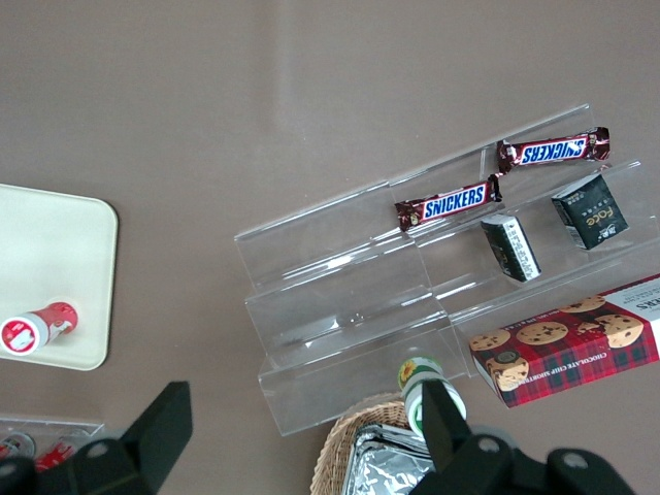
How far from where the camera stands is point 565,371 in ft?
1.240

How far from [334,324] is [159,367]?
0.273 m

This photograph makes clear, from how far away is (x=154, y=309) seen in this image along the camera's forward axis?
0.604 meters

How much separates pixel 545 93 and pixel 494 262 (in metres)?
0.240

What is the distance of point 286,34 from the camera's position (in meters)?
0.554

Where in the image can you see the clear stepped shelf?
[340, 309]

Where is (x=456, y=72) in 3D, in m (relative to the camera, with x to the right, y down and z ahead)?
(0.163, -0.234, 0.558)

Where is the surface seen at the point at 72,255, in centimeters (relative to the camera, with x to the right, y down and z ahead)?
(-38.2, 1.6, 59.7)

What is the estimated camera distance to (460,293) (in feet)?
1.940

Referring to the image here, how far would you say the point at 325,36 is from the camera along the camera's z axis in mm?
553

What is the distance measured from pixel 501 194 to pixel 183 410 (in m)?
0.518

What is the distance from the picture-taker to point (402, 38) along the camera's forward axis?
55.3 cm

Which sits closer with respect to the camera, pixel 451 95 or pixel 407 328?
pixel 407 328

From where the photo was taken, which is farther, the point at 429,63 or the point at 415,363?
the point at 429,63

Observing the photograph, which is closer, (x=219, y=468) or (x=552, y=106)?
(x=552, y=106)

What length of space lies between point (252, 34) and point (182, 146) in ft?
0.591

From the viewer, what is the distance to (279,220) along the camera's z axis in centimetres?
58.1

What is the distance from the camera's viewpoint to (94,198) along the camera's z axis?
0.584 m
